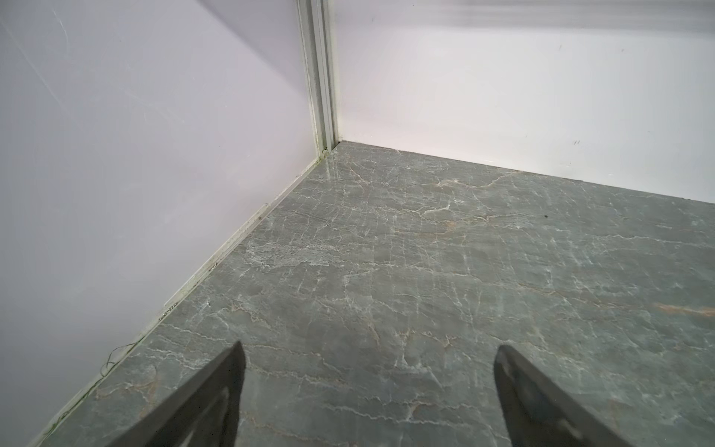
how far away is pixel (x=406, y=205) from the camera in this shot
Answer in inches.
~13.0 in
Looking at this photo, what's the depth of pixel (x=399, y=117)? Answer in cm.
~42.7 cm
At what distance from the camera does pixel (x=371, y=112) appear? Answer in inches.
~17.4 in
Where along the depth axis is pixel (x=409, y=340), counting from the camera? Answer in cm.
~20.5 cm
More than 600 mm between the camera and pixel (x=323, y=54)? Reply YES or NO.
NO
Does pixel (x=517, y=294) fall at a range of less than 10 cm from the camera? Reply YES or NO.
NO
